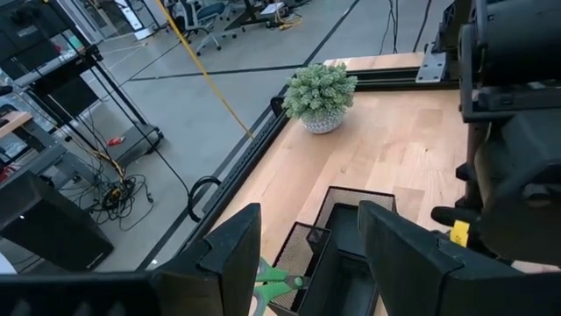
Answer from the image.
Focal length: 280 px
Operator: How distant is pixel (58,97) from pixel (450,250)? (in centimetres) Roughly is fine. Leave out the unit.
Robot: 291
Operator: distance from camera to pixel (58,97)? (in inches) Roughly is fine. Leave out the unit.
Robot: 89
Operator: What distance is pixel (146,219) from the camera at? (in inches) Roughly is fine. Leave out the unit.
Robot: 80
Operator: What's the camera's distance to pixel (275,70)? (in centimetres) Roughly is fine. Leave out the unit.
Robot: 316
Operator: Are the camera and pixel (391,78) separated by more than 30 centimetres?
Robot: yep
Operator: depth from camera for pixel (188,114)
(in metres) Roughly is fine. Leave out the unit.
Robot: 3.10
